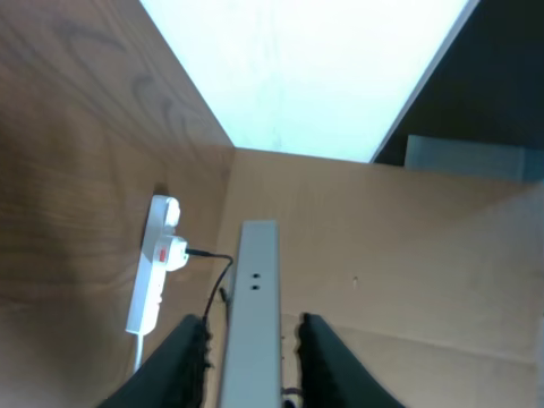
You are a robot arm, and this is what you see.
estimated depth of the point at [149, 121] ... 50.3 cm.
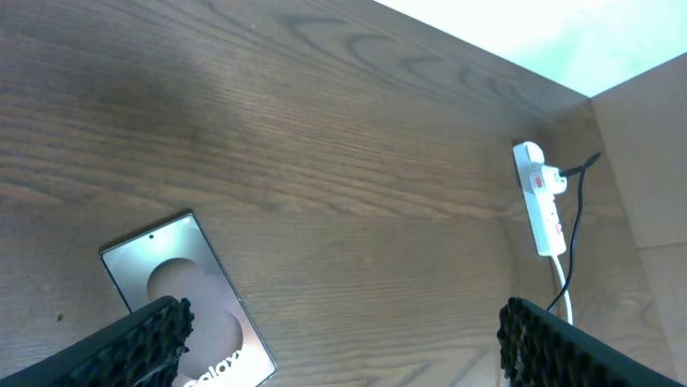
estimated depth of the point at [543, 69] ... 80.0 cm.
